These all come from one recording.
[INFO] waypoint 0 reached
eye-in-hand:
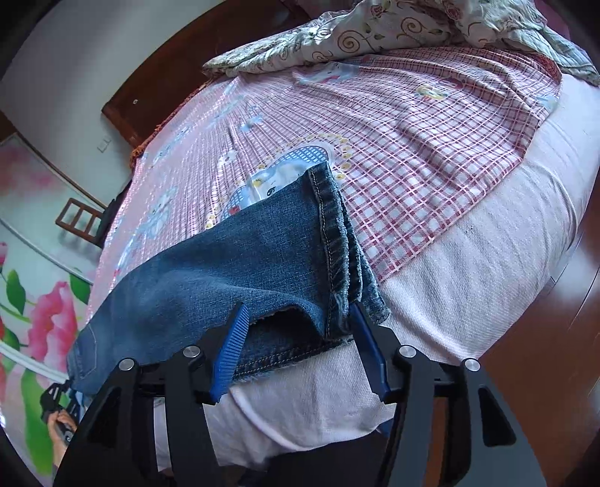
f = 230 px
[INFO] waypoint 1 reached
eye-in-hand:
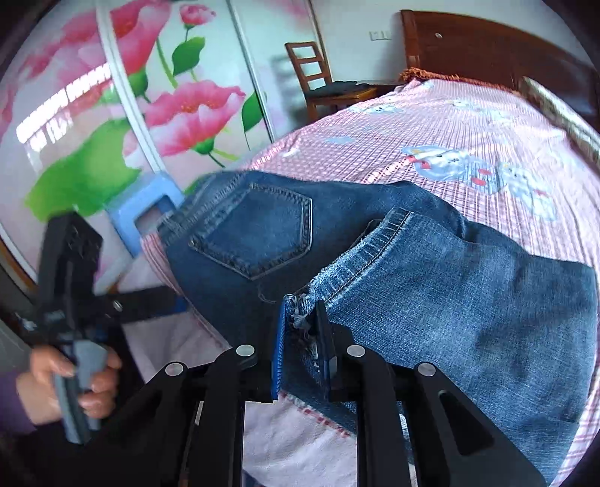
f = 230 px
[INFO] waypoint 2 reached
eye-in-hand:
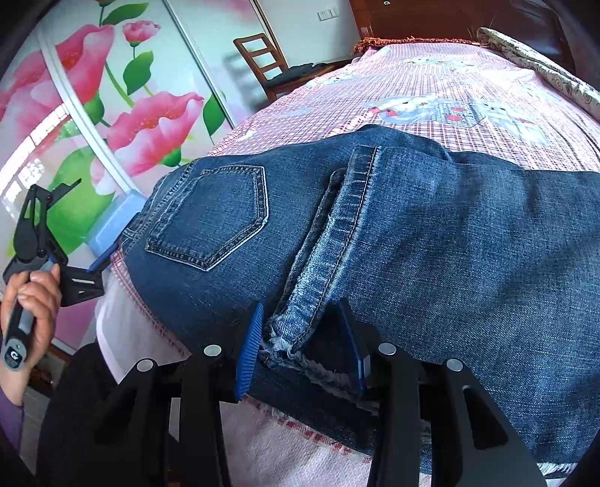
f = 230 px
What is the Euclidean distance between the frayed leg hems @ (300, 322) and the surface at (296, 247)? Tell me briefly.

They're about 4.7 cm apart.

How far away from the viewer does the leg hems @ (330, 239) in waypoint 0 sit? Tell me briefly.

I'd say 16.5 cm.

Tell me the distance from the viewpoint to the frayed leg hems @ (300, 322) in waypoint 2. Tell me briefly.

Depth: 11.1 cm.

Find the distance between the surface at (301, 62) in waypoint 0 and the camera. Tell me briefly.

It's about 47.1 cm away.

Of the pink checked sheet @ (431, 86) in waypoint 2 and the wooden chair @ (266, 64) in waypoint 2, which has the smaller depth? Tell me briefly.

The pink checked sheet is nearer.

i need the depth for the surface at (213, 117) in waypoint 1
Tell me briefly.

The depth is 114.4 cm.

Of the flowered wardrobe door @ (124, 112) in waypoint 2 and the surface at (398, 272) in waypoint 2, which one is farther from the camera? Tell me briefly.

Probably the flowered wardrobe door @ (124, 112) in waypoint 2.

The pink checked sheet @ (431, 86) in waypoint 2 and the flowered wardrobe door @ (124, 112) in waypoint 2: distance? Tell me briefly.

Just about 133.9 cm.

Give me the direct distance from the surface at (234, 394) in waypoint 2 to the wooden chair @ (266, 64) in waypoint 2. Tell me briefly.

Approximately 181.4 cm.

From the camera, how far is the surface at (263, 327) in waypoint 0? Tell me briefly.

Its depth is about 17.0 cm.

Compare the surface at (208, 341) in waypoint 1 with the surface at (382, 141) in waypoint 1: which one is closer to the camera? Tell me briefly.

the surface at (208, 341) in waypoint 1

